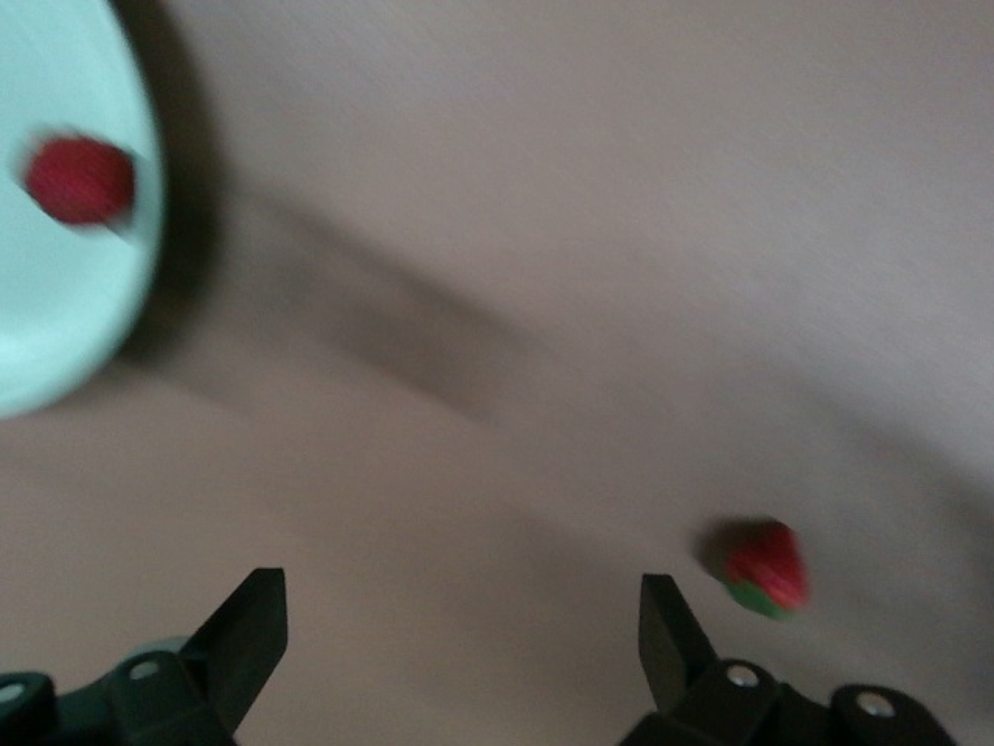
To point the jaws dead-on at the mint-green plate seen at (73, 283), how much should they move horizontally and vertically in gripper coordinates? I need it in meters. left 0.147 meters; up 0.092 meters
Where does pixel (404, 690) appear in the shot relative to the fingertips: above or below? below
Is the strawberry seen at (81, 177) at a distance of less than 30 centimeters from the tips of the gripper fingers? yes
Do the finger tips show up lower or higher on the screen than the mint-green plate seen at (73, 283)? lower
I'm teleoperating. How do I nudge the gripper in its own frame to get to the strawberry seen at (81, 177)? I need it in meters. left 0.122 meters; up 0.123 meters; forward 0.034 meters
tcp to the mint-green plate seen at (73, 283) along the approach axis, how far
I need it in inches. about 2.5 inches
